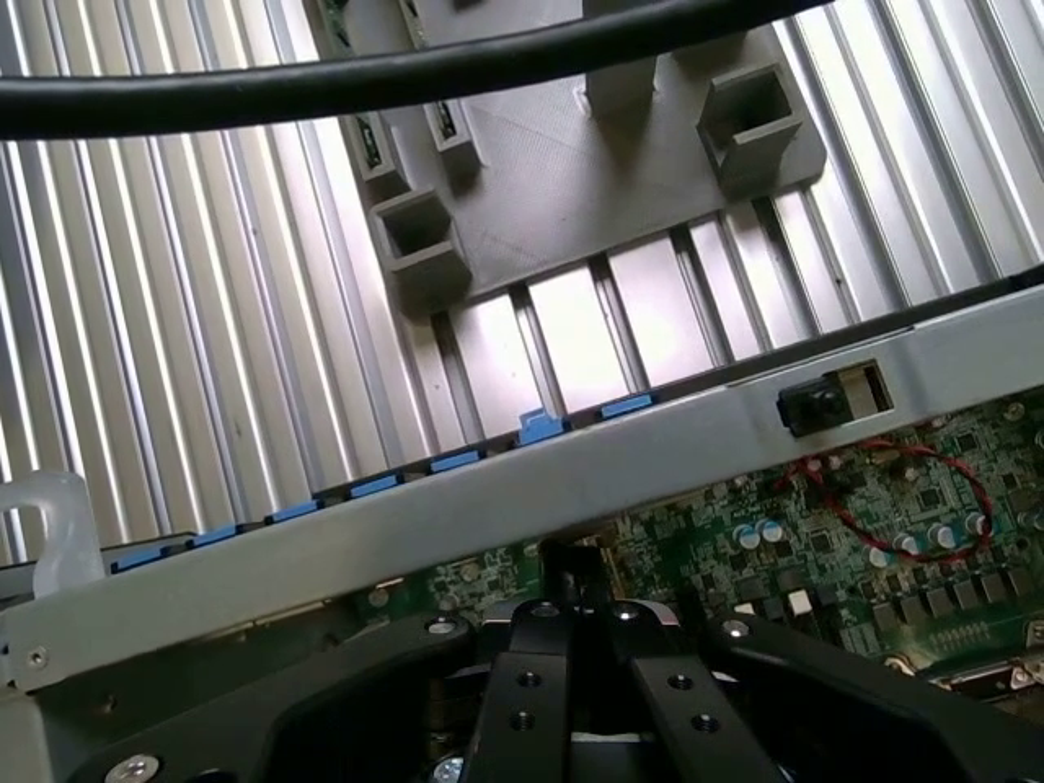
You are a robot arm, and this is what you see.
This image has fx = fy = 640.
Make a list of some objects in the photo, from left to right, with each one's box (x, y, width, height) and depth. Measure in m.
1. white plastic hook: [0, 470, 106, 129], 0.162 m
2. gray metal bar: [0, 289, 1044, 401], 0.114 m
3. blue plastic clip: [111, 548, 52, 26], 0.144 m
4. green circuit board: [354, 390, 690, 282], 0.252 m
5. blue plastic clip: [517, 409, 47, 38], 0.154 m
6. red wire: [775, 439, 218, 124], 0.256 m
7. black connector: [776, 375, 77, 62], 0.110 m

